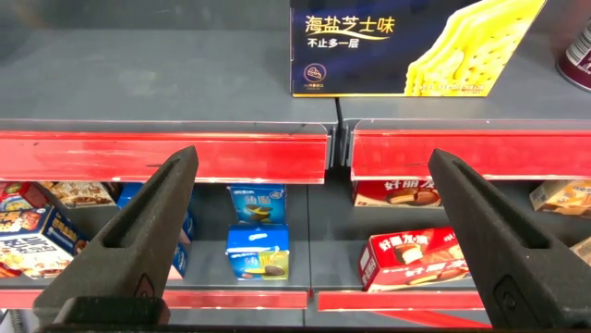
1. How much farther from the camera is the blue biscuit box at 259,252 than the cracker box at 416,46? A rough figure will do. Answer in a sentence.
Subtracting the depth of the cracker box at 416,46 from that of the blue biscuit box at 259,252 gives 10 in.
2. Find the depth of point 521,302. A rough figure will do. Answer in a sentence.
The range from the camera to point 521,302 is 3 in.
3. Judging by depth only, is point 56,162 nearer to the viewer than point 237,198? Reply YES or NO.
YES
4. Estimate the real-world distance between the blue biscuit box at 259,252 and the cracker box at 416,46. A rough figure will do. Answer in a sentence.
The segment joining the blue biscuit box at 259,252 and the cracker box at 416,46 has a length of 14 in.
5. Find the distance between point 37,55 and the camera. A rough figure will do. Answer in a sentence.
The camera's distance to point 37,55 comes out to 11 in.
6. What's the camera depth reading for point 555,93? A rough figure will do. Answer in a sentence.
From the viewpoint of this photo, point 555,93 is 10 in away.
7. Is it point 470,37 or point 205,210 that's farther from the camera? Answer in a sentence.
Of point 470,37 and point 205,210, the camera is farther from point 205,210.
